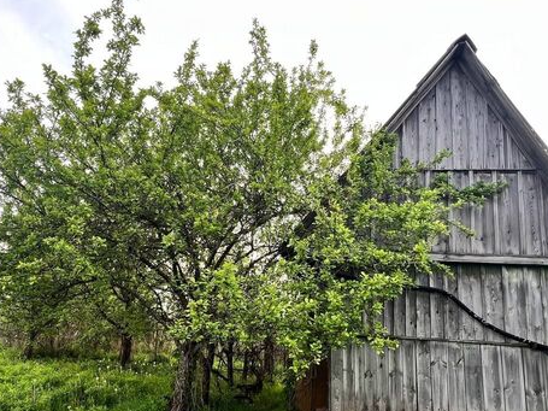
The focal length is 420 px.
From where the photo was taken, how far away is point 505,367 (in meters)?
7.12

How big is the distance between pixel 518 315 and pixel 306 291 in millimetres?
3715

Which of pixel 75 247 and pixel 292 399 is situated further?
pixel 292 399

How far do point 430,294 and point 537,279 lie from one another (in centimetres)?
182

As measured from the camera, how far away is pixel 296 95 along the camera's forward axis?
845cm

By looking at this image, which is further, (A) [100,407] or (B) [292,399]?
(B) [292,399]

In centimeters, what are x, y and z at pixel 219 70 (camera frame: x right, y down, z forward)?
(-111, -276, 863)

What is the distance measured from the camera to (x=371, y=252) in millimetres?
6901

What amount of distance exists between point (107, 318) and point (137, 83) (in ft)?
19.7

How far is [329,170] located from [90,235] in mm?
4973

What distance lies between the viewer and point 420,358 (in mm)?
7336

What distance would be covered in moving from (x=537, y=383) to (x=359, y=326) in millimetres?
3086

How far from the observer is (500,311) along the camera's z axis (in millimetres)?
7311

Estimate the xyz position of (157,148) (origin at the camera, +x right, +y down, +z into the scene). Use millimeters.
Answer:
(-2186, -1059, 7872)

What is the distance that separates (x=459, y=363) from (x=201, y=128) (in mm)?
6337

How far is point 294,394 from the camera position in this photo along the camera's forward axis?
10.5 metres

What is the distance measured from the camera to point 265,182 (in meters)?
7.51

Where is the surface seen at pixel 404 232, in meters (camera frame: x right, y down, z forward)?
(2.30, 0.47, 7.46)

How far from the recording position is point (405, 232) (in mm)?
7461

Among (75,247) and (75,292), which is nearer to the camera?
(75,247)

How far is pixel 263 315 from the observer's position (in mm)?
6365
